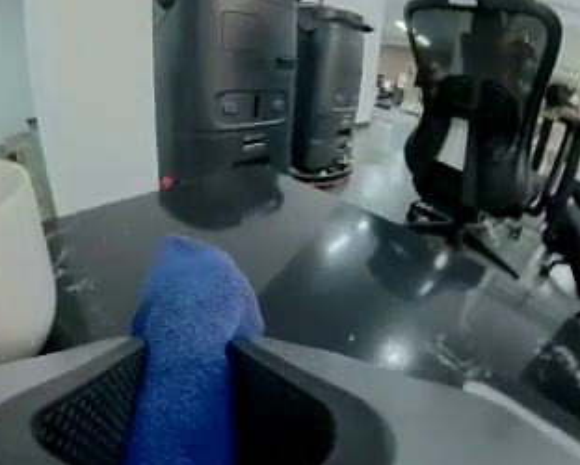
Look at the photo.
Input: Am I right that point (194, 332) is closer to the camera than point (341, 214), or not?
Output: yes
Input: Estimate the distance that separates point (400, 103) and the blue cloth near (190, 307). Use cm. Digits only.
Output: 611.8
Input: Say the depth of the blue cloth near (190, 307). Use cm. Digits only.
Output: 10.0
Input: Does point (142, 49) or point (54, 62) sit farther from the camera?
Output: point (142, 49)
Input: What's the range from the camera to point (212, 415)? Use cm. Digits only.
Output: 8.8
